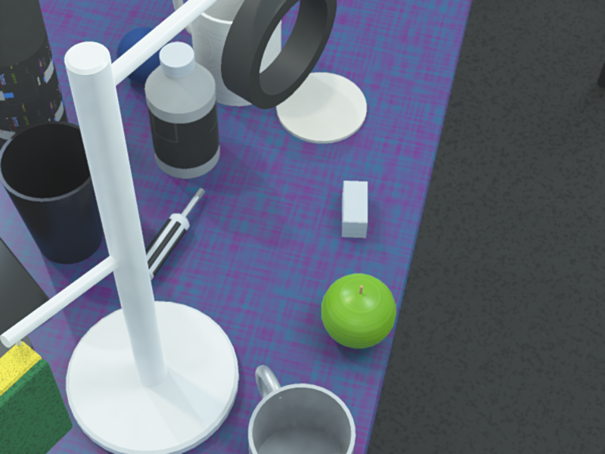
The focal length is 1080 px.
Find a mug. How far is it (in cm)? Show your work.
Pixel: (299, 419)
Edge pixels: (255, 409), (348, 409)
Apparent span = 348 − 255 = 93 px
True span ≈ 7.1 cm
Depth = focal length × true span ÷ apparent span = 1080 × 7.1 ÷ 93 = 82.5 cm
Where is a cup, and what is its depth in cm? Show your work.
Pixel: (50, 174)
Edge pixels: (33, 124), (65, 263)
Apparent span = √((65 − 33)² + (263 − 124)²) = 143 px
True span ≈ 13.0 cm
Depth = focal length × true span ÷ apparent span = 1080 × 13.0 ÷ 143 = 98.2 cm
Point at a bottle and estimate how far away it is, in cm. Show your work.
Pixel: (183, 113)
Edge pixels: (148, 113), (216, 107)
Apparent span = √((216 − 148)² + (113 − 107)²) = 68 px
True span ≈ 6.1 cm
Depth = focal length × true span ÷ apparent span = 1080 × 6.1 ÷ 68 = 96.9 cm
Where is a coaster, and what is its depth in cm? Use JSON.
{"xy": [324, 109], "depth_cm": 108.5}
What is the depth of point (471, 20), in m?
2.376
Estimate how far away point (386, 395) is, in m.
1.857
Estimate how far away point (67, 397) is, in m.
0.904
